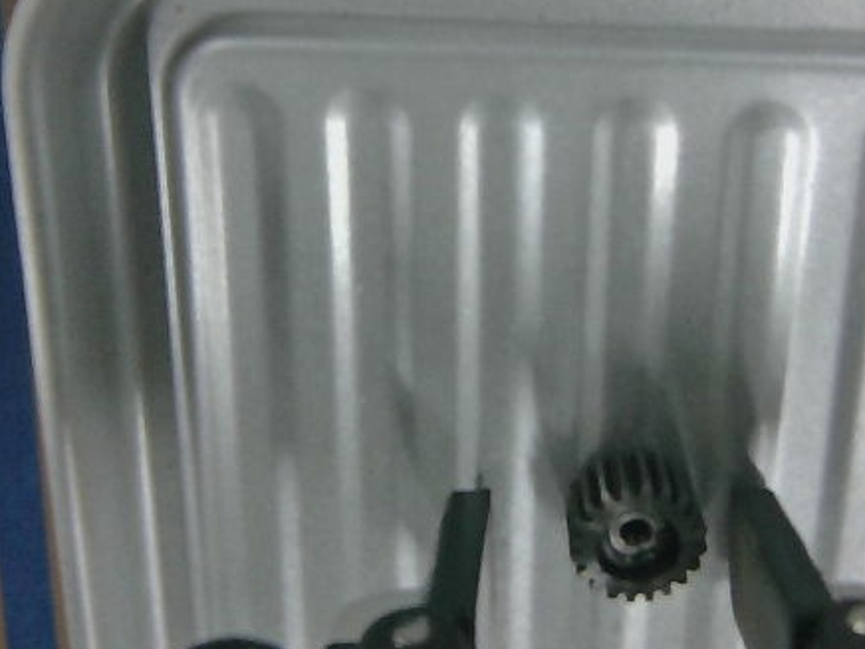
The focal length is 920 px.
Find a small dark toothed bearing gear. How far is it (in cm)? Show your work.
Position in the image: (637, 528)
Opposite edges: (636, 449), (636, 594)
Apparent size = 594 - 449 = 145 px
True size ~ 2.2 cm
Depth = focal length * true size / apparent size = 920 * 2.2 / 145 = 14.0 cm
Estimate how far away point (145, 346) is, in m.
0.151
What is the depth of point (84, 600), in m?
0.156
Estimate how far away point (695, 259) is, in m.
0.143
